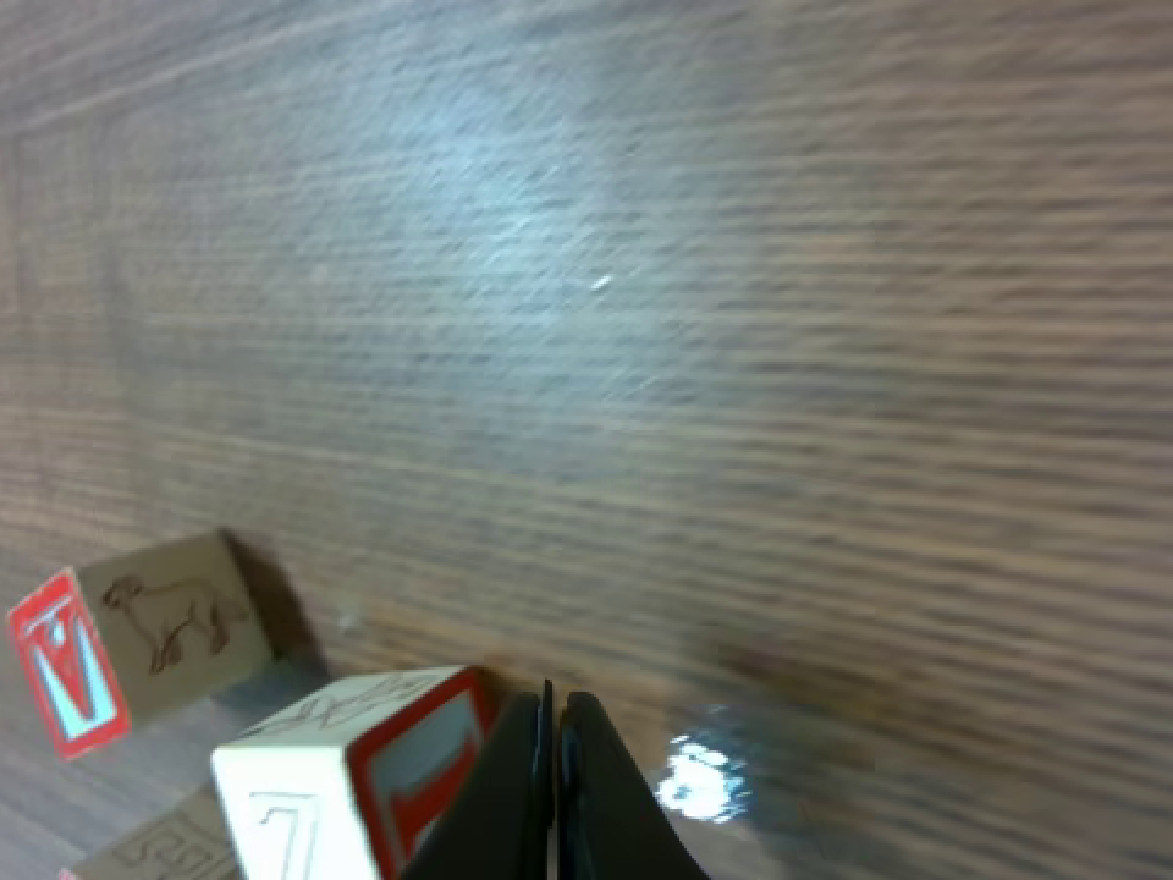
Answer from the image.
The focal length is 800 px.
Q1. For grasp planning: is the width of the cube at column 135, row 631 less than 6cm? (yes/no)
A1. Yes.

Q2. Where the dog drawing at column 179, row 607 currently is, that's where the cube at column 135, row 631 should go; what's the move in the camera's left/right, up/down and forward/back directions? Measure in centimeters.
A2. right by 0.4, up by 0.3 and forward by 0.7

